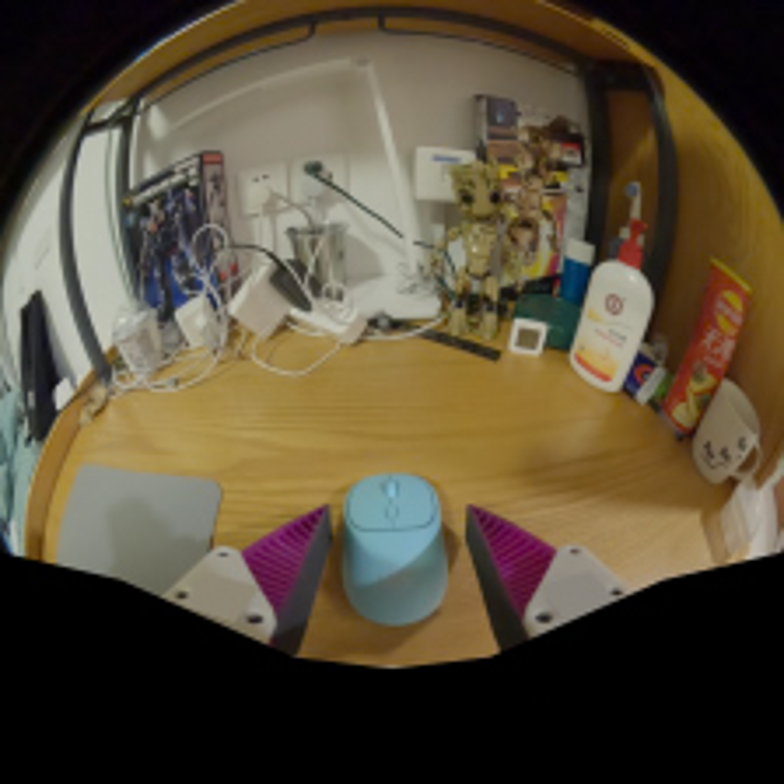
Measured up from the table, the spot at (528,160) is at two hundred fifty millimetres.
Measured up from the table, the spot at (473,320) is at twenty-one millimetres.
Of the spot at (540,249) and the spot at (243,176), the spot at (540,249) is lower.
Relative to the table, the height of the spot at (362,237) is ninety-nine millimetres.
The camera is two hundred three millimetres above the table.
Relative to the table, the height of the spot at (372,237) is ninety-eight millimetres.
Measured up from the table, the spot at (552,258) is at eighty-eight millimetres.
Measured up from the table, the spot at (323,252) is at one hundred three millimetres.
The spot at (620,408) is zero millimetres above the table.
